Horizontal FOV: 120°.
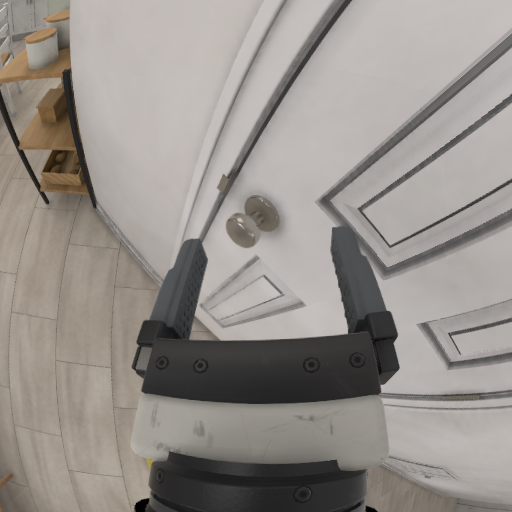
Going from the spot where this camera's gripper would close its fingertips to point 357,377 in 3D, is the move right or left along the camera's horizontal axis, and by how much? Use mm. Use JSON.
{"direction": "right", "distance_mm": 21}

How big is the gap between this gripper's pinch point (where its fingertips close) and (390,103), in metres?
0.172

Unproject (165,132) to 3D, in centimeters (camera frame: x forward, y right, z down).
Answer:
(38.1, -16.2, -22.2)

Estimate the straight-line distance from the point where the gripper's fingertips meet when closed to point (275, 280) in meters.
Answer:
0.367

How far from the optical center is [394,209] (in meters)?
0.230

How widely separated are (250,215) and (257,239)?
0.041 metres

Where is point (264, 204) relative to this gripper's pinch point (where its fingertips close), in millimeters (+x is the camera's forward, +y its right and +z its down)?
(214, 7, -67)

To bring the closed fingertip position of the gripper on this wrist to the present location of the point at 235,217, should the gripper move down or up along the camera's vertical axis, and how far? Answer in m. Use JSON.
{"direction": "up", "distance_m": 0.045}

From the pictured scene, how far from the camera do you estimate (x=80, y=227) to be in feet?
3.606

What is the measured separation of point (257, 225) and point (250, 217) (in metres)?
0.024

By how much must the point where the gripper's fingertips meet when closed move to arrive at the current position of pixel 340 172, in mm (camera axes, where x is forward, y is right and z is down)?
(115, 86, -84)

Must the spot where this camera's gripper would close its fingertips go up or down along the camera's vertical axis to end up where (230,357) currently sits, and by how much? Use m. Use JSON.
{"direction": "down", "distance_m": 0.036}

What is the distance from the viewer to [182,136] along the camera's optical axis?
362 millimetres

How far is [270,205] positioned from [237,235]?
0.211 feet

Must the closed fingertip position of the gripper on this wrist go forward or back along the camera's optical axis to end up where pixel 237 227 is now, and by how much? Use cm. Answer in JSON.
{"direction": "forward", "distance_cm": 19.5}

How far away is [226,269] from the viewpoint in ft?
1.921

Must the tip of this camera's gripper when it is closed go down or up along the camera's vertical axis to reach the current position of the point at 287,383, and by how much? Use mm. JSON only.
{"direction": "down", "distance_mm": 40}

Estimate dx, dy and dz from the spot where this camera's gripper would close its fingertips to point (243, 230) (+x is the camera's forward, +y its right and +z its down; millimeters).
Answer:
(193, -22, -27)

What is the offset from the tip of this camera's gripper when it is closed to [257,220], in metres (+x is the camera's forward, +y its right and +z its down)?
(0.220, -0.003, -0.045)

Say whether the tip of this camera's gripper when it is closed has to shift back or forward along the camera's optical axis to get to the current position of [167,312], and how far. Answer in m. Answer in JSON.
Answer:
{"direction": "back", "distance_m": 0.037}
